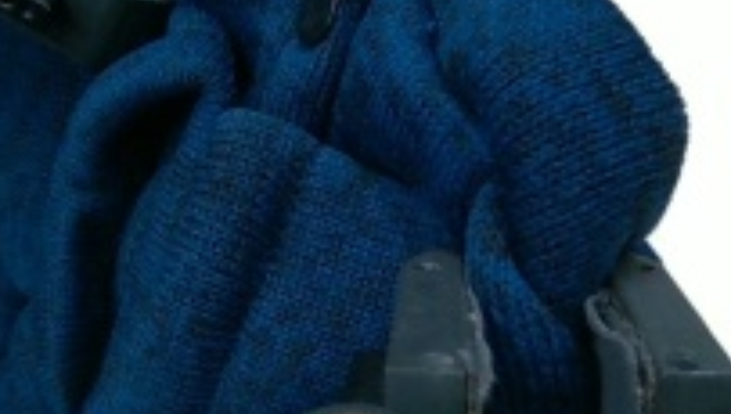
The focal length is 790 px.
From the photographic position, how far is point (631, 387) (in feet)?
0.24

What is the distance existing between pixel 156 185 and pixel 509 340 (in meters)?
0.07

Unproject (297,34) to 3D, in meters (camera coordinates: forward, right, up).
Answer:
(0.123, -0.010, 0.026)

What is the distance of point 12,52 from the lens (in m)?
0.19

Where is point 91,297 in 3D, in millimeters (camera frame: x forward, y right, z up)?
(157, -52, -18)

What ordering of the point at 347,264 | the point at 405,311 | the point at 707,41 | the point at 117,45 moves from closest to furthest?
the point at 405,311
the point at 347,264
the point at 117,45
the point at 707,41

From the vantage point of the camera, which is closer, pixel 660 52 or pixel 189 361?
pixel 189 361

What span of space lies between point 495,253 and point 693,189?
16.5 centimetres

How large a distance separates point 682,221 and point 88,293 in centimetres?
16.2

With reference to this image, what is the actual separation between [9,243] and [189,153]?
105 mm

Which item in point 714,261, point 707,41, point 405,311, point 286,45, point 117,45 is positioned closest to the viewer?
point 405,311

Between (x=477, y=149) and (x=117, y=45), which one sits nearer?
(x=477, y=149)

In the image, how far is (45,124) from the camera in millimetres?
189

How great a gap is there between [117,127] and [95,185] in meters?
0.01

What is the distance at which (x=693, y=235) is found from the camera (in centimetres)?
22.0

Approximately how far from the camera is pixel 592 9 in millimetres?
92

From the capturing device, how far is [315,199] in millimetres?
109

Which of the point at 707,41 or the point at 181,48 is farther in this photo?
the point at 707,41

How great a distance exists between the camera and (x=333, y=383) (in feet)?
0.34

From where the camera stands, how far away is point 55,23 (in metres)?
0.15

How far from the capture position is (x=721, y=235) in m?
0.22

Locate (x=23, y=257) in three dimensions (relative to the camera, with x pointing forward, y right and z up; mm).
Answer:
(197, -81, -13)
